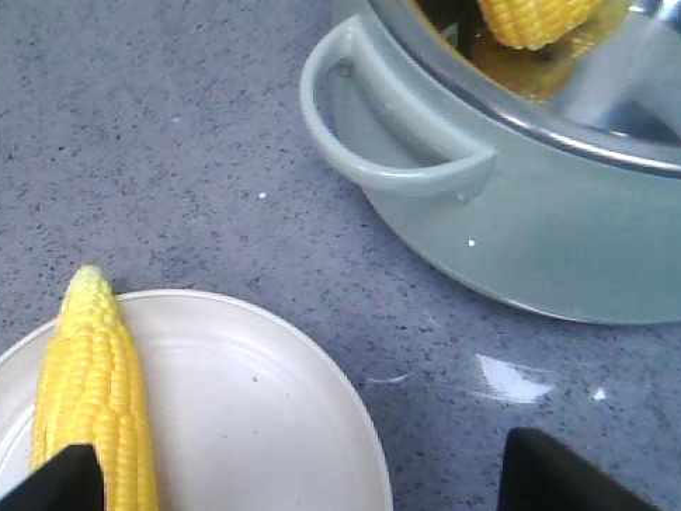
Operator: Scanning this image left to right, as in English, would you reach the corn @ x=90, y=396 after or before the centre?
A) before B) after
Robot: A)
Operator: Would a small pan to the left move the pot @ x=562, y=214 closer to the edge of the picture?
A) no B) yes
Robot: B)
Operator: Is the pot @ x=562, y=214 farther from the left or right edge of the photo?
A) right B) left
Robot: B)
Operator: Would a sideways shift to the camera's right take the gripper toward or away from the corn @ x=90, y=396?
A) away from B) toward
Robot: A)
